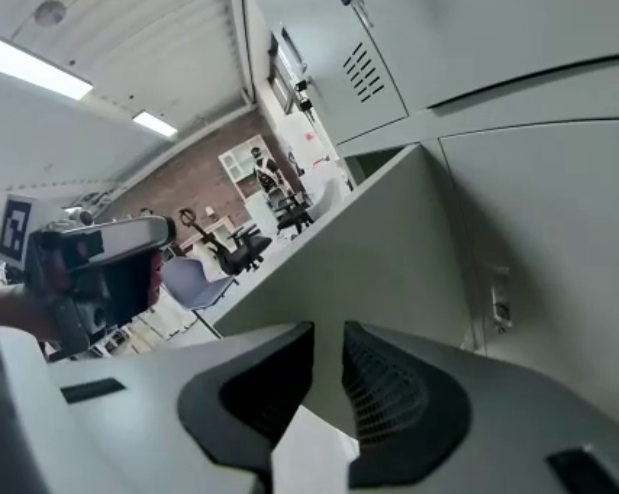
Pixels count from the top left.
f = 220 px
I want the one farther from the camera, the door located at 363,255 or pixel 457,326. pixel 457,326
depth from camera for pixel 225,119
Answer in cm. ~401.3 cm
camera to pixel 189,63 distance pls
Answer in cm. ~215.2 cm
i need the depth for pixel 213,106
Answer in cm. ~388.2 cm
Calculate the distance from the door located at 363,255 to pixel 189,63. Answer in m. ~3.562 m
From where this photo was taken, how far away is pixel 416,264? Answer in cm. ~19.8 cm
